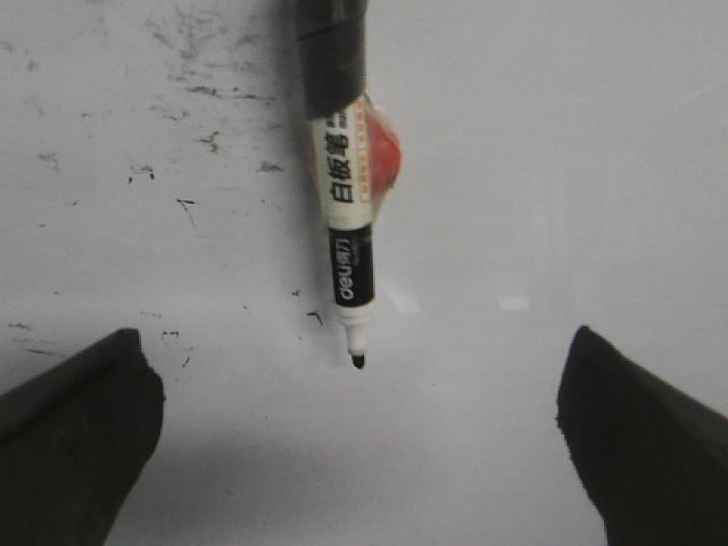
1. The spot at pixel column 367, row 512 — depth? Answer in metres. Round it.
0.27 m.
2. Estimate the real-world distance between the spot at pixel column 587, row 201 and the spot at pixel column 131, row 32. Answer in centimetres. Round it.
16 cm.
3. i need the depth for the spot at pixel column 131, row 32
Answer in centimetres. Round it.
16 cm.
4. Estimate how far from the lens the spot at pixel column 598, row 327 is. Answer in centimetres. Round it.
23 cm.
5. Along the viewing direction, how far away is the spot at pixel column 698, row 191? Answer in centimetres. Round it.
20 cm.
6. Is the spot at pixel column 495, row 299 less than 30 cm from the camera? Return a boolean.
True
